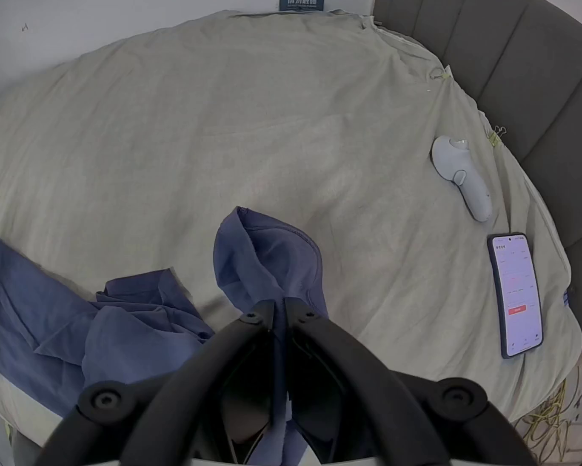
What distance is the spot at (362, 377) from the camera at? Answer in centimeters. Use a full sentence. The distance between the camera and the spot at (362, 377) comes out to 5.9 cm.
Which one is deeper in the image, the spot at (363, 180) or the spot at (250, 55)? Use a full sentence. Comparing how far the spot at (250, 55) and the spot at (363, 180) are from the camera, the farther is the spot at (250, 55).
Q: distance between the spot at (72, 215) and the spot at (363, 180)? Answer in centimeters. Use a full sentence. The spot at (72, 215) and the spot at (363, 180) are 39.4 cm apart.
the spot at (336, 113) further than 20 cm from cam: Yes
